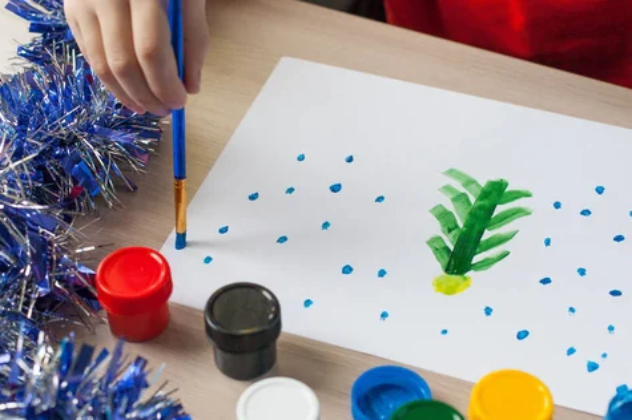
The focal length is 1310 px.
Euclidean the blue jar lid at (385, 396)–the yellow jar lid at (511, 411): 5.5 cm
closest to lens, the point at (540, 4) or the blue jar lid at (385, 396): the blue jar lid at (385, 396)
distance the red paint jar at (135, 293) to the black paint jar at (244, 330): 5.3 cm
